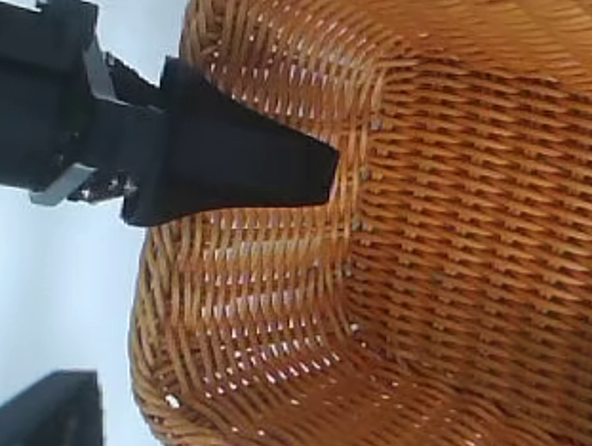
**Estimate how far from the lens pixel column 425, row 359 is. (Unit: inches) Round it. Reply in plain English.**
The range from the camera to pixel column 425, row 359 is 15 inches.

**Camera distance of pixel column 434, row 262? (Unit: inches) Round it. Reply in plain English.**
From the lens, pixel column 434, row 262 is about 15 inches away.

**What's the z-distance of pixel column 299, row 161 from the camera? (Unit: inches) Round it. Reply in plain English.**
Pixel column 299, row 161 has a depth from the camera of 14 inches.

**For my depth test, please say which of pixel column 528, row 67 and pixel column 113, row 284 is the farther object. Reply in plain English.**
Of the pair pixel column 528, row 67 and pixel column 113, row 284, the one farther out is pixel column 113, row 284.

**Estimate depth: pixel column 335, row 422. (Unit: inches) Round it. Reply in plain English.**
Seen from the camera, pixel column 335, row 422 lies at a depth of 14 inches.

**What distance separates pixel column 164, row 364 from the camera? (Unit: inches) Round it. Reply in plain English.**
The distance from the camera to pixel column 164, row 364 is 14 inches.

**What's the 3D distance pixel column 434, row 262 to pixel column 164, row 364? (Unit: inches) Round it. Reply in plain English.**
Measured in 3D, the distance from pixel column 434, row 262 to pixel column 164, row 364 is 4 inches.

